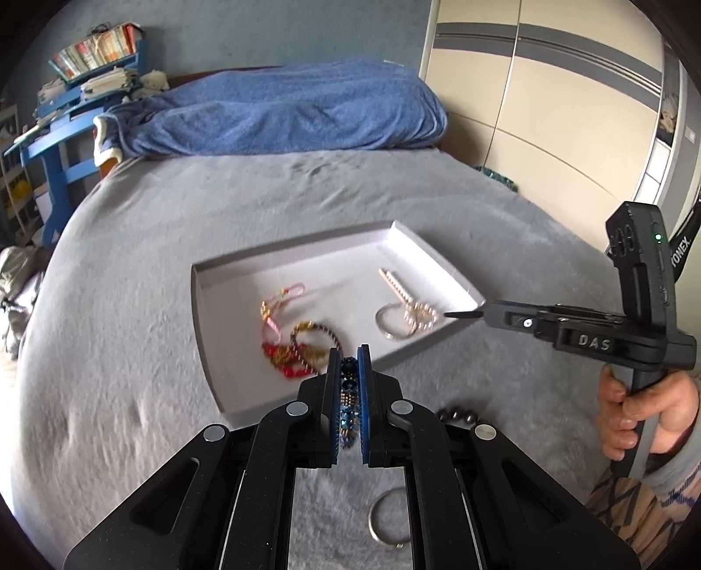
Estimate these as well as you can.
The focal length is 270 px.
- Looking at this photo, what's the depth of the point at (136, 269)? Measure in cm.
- 30.2 cm
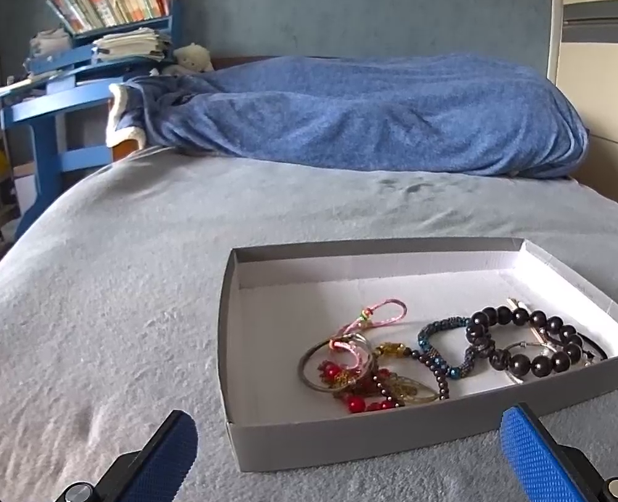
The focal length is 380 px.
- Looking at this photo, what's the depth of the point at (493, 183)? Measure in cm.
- 81.9 cm
